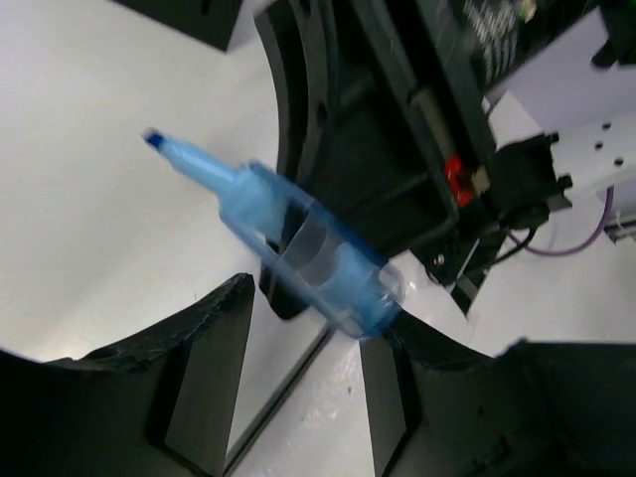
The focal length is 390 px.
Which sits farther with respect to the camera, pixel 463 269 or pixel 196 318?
pixel 463 269

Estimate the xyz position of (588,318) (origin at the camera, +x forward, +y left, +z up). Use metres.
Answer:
(0.581, -0.407, -0.115)

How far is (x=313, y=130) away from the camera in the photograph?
13.6 cm

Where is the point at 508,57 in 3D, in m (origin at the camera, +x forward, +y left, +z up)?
(0.146, -0.072, 0.070)

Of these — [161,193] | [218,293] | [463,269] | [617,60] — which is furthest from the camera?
[463,269]

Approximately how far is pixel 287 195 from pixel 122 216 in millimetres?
248

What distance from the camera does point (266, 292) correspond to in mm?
160

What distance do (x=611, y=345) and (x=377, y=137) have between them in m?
0.118

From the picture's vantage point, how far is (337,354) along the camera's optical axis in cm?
38.0

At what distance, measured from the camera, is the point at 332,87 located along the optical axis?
0.124m

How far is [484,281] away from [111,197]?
44.1 centimetres

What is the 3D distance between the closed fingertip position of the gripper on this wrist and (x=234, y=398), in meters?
0.047

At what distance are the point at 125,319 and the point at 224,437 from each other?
23.6 cm

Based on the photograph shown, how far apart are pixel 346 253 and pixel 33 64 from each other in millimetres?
377

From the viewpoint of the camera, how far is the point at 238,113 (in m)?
0.415

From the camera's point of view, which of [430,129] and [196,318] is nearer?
[196,318]

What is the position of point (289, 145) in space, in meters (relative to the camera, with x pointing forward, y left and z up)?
(0.156, 0.011, 0.039)

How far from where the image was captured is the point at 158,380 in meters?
0.067

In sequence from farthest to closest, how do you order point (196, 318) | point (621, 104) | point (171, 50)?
point (621, 104) > point (171, 50) > point (196, 318)

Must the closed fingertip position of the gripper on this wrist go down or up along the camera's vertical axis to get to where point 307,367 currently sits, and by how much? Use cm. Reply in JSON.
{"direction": "down", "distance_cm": 10.0}

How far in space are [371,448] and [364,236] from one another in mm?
287

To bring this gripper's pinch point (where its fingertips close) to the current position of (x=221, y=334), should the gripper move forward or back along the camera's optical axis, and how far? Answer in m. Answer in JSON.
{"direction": "back", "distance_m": 0.042}

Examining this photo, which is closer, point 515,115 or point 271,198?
point 271,198

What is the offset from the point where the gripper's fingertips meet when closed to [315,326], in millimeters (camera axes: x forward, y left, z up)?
(233, -4, -66)

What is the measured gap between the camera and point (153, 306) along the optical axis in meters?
0.324

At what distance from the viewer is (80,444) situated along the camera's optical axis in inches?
2.01

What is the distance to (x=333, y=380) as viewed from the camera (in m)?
0.370
